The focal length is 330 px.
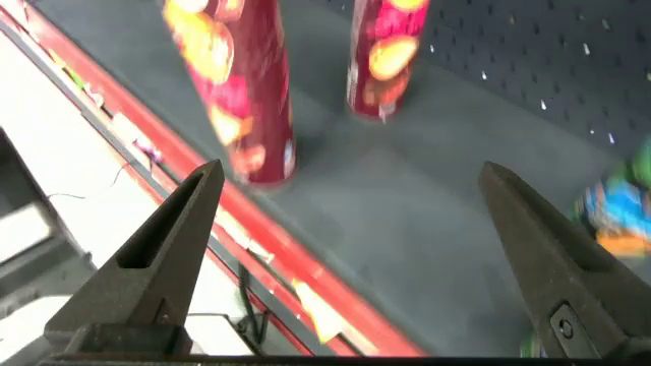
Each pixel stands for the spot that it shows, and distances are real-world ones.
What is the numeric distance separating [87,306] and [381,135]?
1.050 feet

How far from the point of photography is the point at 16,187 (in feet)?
1.40

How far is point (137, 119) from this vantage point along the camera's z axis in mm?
397

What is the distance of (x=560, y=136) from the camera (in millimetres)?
356

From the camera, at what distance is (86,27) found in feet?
1.56

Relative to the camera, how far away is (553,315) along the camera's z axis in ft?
0.26

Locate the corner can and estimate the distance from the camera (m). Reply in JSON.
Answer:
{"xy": [620, 212], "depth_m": 0.257}

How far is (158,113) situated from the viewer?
1.256 feet

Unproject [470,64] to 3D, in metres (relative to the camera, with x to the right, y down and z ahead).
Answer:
(0.176, -0.144, 0.397)

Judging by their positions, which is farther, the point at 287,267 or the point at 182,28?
the point at 287,267

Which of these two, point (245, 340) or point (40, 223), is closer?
point (40, 223)

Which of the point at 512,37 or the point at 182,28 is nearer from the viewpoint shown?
the point at 182,28

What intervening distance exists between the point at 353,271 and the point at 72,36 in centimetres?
50.9

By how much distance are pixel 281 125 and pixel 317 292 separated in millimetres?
148

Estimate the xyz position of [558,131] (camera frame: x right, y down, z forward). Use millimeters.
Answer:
(256, -57, 360)

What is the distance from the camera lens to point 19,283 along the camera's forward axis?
14.89 inches

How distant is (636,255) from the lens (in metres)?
0.28

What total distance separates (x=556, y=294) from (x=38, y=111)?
202.7cm
